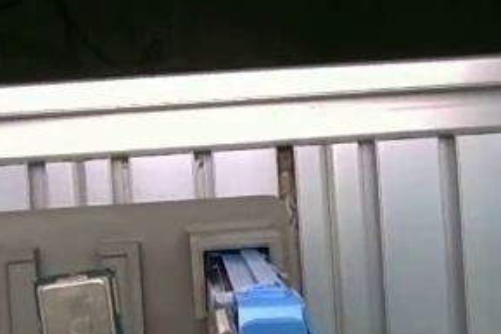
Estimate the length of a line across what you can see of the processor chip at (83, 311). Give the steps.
Actual size ≈ 3.4 cm
Edge pixels: (40, 316), (114, 309)
Size in pixels = sqrt((114 - 40)^2 + (316 - 309)^2) = 74 px
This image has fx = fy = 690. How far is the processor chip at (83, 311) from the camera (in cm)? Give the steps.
Depth = focal length * actual size / size in pixels = 690 * 3.4 / 74 = 31.7 cm
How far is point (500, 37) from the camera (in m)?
1.179
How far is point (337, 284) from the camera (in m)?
0.333
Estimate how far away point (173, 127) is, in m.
0.331
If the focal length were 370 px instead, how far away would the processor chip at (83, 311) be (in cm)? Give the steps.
Depth = focal length * actual size / size in pixels = 370 * 3.4 / 74 = 17.0 cm
